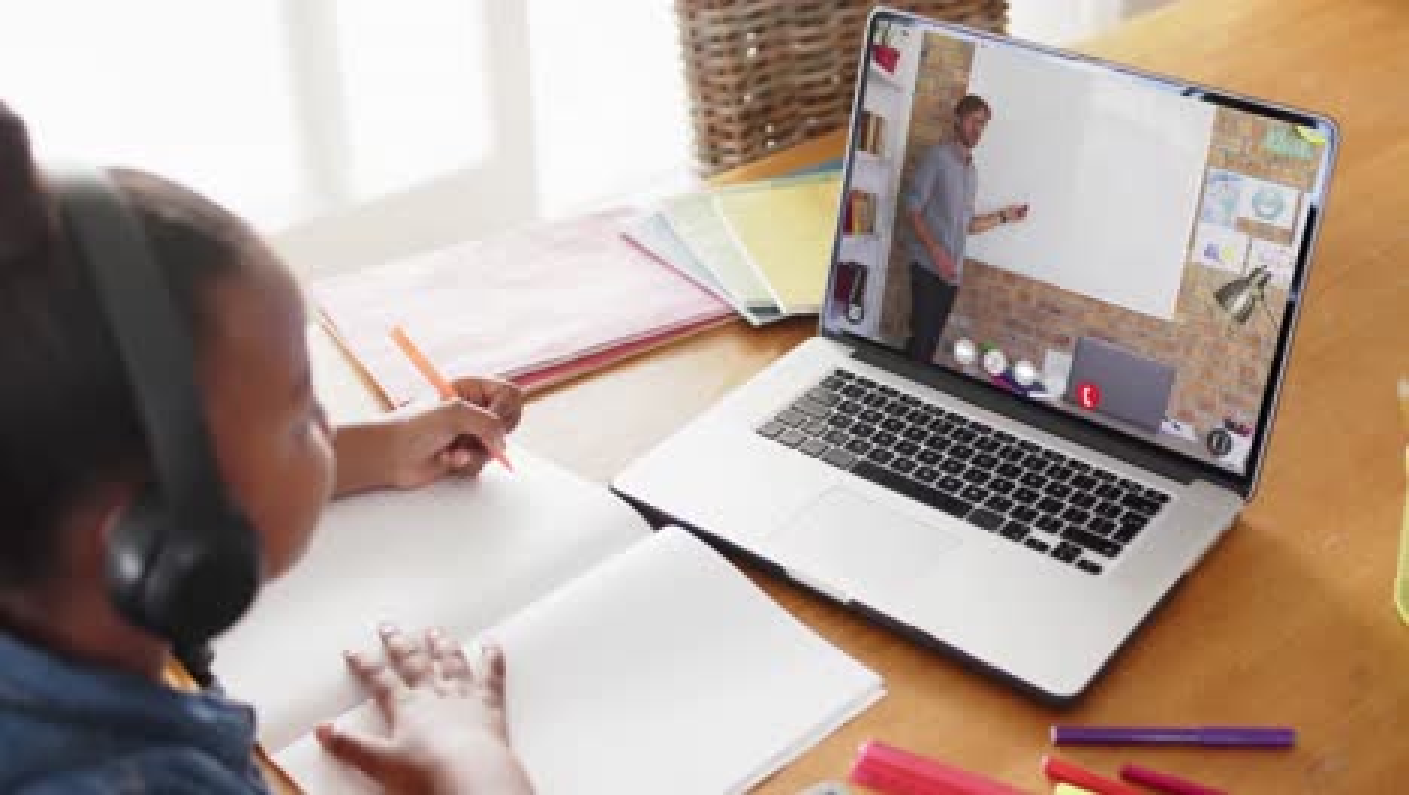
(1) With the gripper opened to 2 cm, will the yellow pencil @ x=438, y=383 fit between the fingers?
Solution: Yes.
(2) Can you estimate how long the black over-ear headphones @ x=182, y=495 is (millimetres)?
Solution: 208 mm.
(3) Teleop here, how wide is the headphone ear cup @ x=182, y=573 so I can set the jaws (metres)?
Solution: 0.067 m.
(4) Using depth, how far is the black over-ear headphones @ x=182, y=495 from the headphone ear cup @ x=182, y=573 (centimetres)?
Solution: 4.0 cm.
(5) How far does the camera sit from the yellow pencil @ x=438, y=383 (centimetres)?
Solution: 173.1 cm.
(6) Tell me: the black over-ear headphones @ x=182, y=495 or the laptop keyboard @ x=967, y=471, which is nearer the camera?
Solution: The black over-ear headphones.
